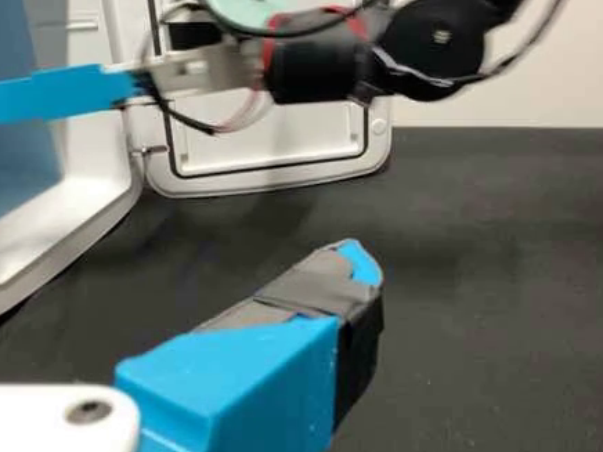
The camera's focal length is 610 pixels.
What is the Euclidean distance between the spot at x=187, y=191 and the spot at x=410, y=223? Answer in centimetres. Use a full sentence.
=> In the real scene, the spot at x=187, y=191 and the spot at x=410, y=223 are separated by 23.4 cm, point to point.
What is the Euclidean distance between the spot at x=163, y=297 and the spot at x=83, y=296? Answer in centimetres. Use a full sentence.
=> In the real scene, the spot at x=163, y=297 and the spot at x=83, y=296 are separated by 6.5 cm, point to point.
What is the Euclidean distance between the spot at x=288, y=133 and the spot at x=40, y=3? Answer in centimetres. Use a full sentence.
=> In the real scene, the spot at x=288, y=133 and the spot at x=40, y=3 are separated by 27.0 cm, point to point.
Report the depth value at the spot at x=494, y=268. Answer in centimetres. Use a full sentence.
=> The depth of the spot at x=494, y=268 is 48.3 cm.
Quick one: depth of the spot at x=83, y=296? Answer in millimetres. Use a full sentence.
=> Measured from the camera, the spot at x=83, y=296 is 474 mm away.
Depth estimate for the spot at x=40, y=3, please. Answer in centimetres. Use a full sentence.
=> The spot at x=40, y=3 has a depth from the camera of 55.7 cm.
